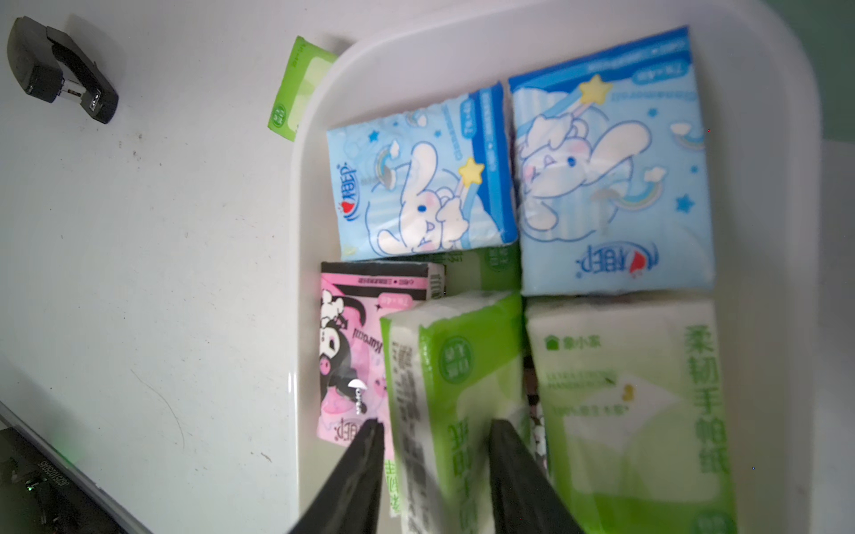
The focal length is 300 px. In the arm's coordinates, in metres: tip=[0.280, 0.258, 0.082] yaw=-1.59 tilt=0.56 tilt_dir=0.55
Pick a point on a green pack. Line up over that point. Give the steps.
Green pack: pixel (462, 370)
Spot straight below the gripper: (430, 436)
Error right in the image: about 0.014 m
Error up in the image: about 0.025 m
Image right, in the arm's axes = (cos(yaw), sin(yaw)) = (cos(-1.59), sin(-1.59)) = (-0.019, -1.000)
Image up, in the arm's axes = (-sin(yaw), cos(yaw)) = (1.000, -0.019)
Move = error right * image right + error up * image up = 0.014 * (-0.019, -1.000) + 0.025 * (1.000, -0.019) = (0.025, -0.014) m
New position = tip + move = (0.280, 0.258) + (0.025, -0.014) = (0.305, 0.244) m
Distance to move = sqrt(0.025^2 + (-0.014)^2) = 0.029 m
Lined up before moving (within 0.02 m)? 0.029 >= 0.02, so no
